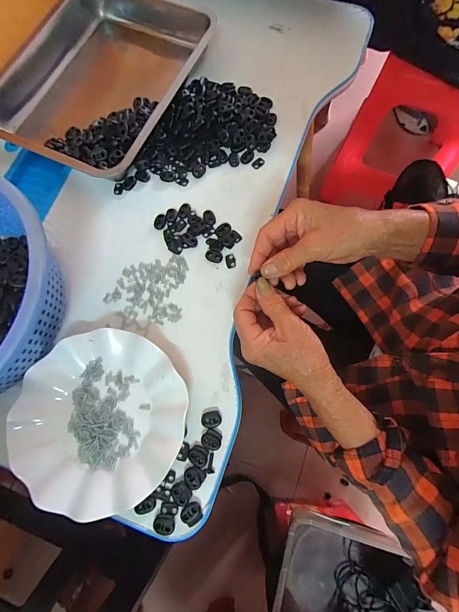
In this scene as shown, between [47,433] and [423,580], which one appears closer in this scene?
[423,580]

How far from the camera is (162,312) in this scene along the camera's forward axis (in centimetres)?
38.0

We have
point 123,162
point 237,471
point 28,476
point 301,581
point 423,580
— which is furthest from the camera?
point 237,471

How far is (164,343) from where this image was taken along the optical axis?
370mm

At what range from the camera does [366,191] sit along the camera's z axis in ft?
3.333

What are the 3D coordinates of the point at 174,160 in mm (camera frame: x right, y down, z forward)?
(-76, -202, 435)

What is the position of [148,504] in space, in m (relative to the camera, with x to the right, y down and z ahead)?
(-0.083, 0.203, 0.324)

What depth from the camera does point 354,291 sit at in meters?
0.469

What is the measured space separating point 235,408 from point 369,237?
0.223 m

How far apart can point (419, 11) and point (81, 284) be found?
33.05 inches

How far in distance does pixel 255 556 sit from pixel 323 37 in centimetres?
114.0

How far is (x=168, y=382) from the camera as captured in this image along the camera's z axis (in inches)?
13.39

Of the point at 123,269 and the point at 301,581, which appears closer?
the point at 123,269

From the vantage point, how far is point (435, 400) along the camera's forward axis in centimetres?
31.1

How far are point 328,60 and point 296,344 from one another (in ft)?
1.682

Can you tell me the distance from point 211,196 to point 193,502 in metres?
0.360

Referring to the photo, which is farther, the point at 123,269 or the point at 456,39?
the point at 456,39

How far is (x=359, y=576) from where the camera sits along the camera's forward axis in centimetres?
54.1

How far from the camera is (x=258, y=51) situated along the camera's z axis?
1.656 ft

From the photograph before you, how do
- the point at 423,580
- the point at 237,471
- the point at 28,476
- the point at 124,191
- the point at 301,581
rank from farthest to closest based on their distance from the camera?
the point at 237,471, the point at 301,581, the point at 124,191, the point at 28,476, the point at 423,580

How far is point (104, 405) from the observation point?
1.151ft

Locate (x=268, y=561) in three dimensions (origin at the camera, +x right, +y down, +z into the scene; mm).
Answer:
(78, 499, 611)

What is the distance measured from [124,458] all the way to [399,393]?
0.326m
